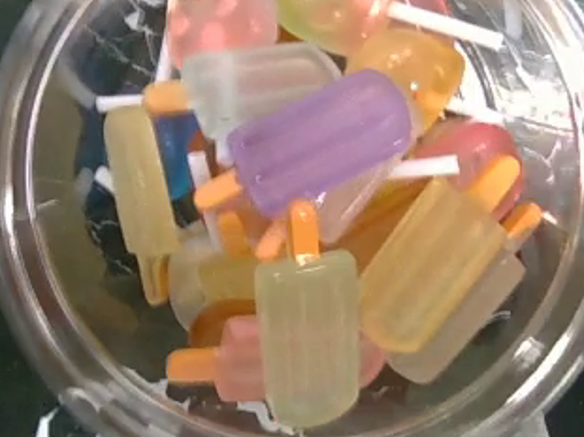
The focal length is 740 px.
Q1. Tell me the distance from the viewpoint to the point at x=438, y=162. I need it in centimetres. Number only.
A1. 11.7

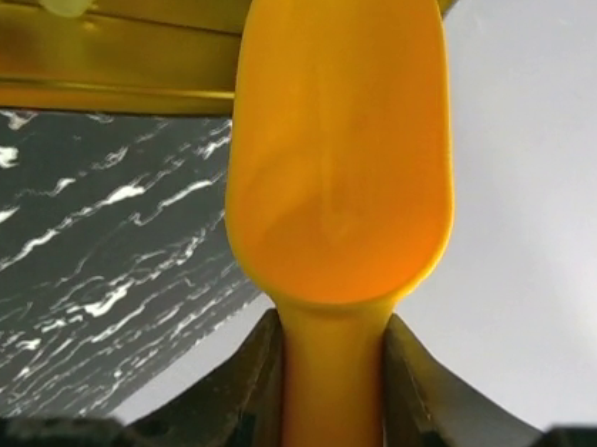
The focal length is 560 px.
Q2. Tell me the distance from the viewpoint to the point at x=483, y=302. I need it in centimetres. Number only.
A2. 68.8

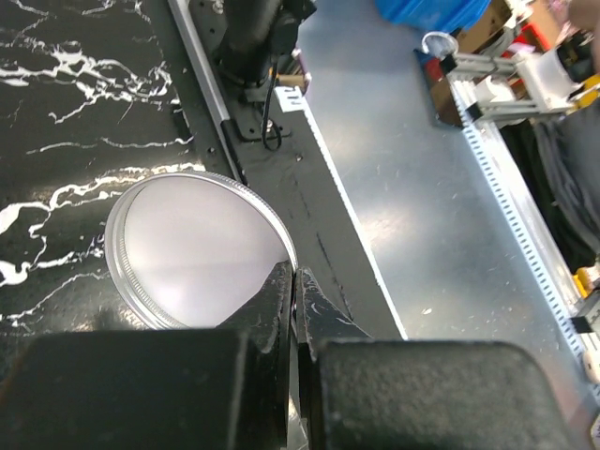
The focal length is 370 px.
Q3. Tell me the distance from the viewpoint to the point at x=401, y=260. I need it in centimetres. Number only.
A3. 48.2

